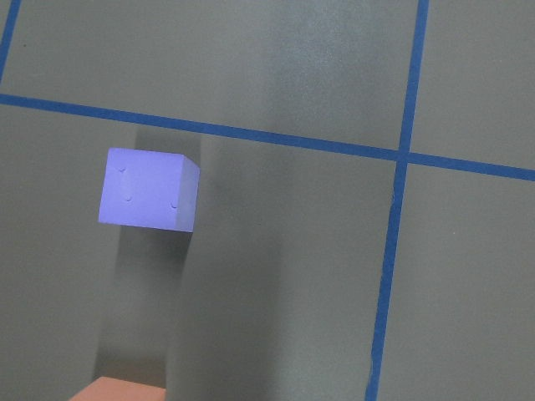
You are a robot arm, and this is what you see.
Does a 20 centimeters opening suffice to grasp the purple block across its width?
yes
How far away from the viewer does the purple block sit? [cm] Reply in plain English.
I'd estimate 30.2 centimeters.
